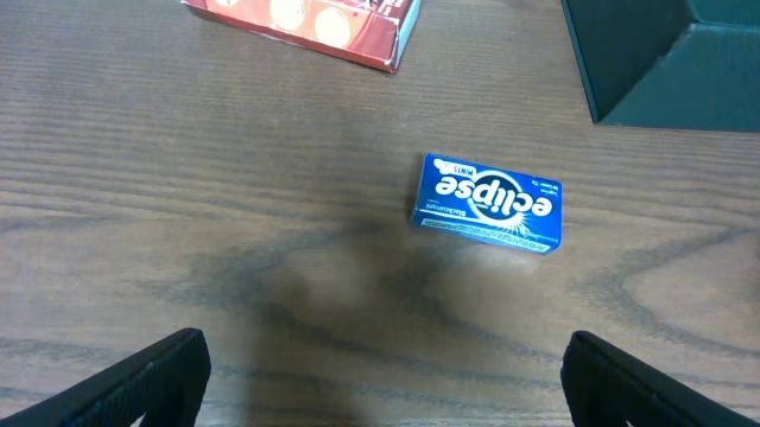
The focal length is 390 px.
**Question:** are my fingertips left of the red snack box located at (358,30)?
**Answer:** No.

**Question:** Quick one: left or right to back the gripper off from the blue mint box located at (487,203)?
**Answer:** Left.

**Question:** Image-space vertical direction needed to move the blue mint box located at (487,203) onto the red snack box located at (358,30): up or down?
**Answer:** Up.

